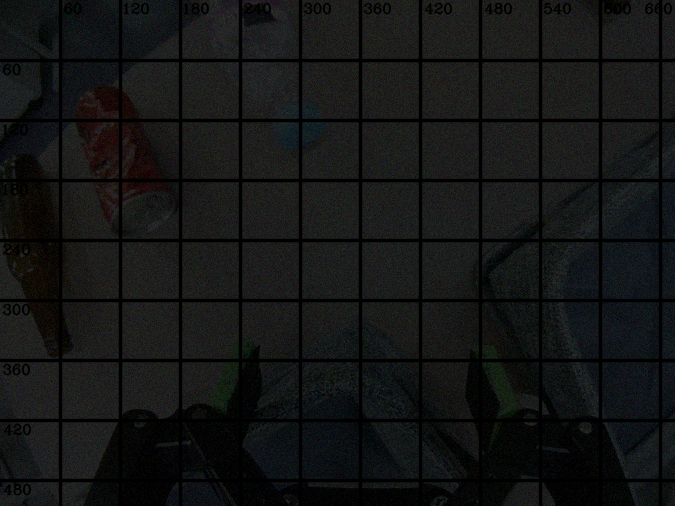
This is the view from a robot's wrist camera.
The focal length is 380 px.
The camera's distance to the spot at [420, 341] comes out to 9.1 inches.
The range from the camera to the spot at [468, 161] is 9.6 inches.
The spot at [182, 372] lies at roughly 9.4 inches from the camera.
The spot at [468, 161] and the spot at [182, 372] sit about 9.5 inches from each other.
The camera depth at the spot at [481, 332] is 9.1 inches.
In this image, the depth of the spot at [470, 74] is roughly 10.0 inches.
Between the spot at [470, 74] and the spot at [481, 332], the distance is 7.5 inches.
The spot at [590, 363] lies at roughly 8.3 inches from the camera.
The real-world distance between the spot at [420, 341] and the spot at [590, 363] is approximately 4.8 inches.
